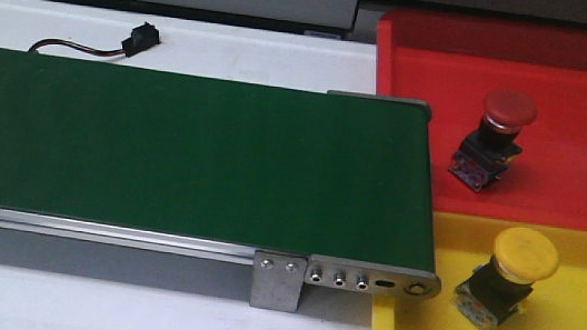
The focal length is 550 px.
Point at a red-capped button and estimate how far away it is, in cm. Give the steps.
Location: (511, 109)
Opposite edges: (485, 108), (536, 108)
Size in pixels = 536 − 485 = 51 px
True size ≈ 3.6 cm
Distance from the camera = focal length × true size / size in pixels = 550 × 3.6 / 51 = 38.8 cm
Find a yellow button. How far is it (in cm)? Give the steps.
Location: (526, 255)
Opposite edges: (498, 263), (553, 244)
Size in pixels = √((553 − 498)² + (263 − 244)²) = 58 px
True size ≈ 3.7 cm
Distance from the camera = focal length × true size / size in pixels = 550 × 3.7 / 58 = 35.1 cm
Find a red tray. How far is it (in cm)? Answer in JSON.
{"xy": [445, 59], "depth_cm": 55.2}
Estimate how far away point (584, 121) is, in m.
0.507
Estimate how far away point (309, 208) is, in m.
0.353
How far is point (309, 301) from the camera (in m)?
0.395
